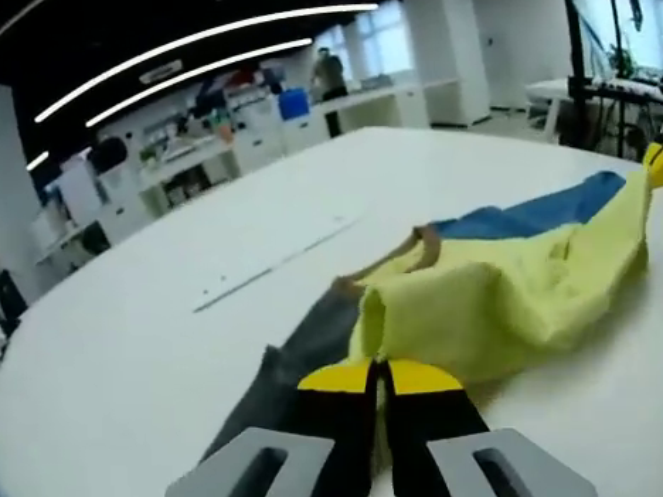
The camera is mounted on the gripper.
**Question:** The distant person at 330,72 — depth? Report lengths in m.
**Answer:** 3.42 m.

**Question:** Estimate the camera's range to point 401,74. Report lengths in m.
**Answer:** 4.00 m.

**Question:** Which is the closer of the two, point 261,166 or point 135,300?
**Answer:** Point 135,300.

**Question:** Depth check: which is nearer the camera, point 272,125 or point 398,57?
**Answer:** Point 272,125.

**Question:** How far is point 139,204 from me, looking through this camera? Report lengths in m.
**Answer:** 1.98 m.

**Question:** Estimate the distance between the camera and point 213,146. Report lengths in m.
**Answer:** 2.17 m.

